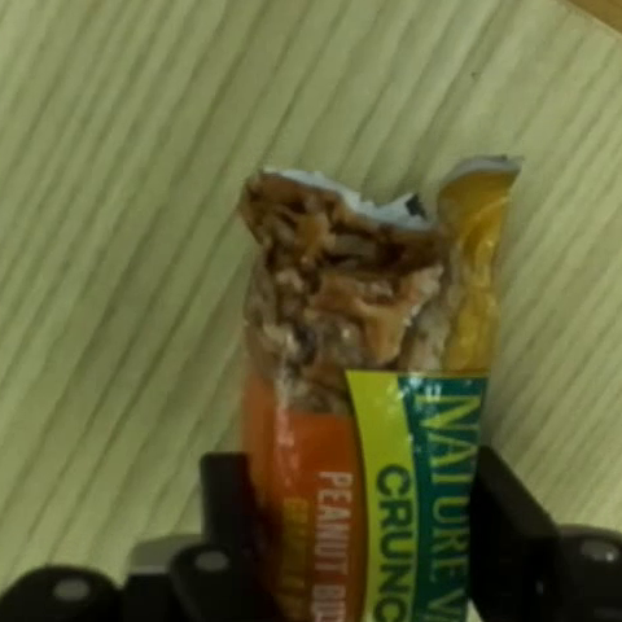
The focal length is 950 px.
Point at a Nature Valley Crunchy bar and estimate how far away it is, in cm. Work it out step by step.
Location: (368, 298)
Edge pixels: (244, 415), (478, 442)
Size in pixels = √((478 − 244)² + (442 − 415)²) = 236 px
True size ≈ 3.7 cm
Depth = focal length × true size ÷ size in pixels = 950 × 3.7 ÷ 236 = 14.9 cm
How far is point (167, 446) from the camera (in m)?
0.18
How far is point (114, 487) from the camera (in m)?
0.18
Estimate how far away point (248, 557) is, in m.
0.13
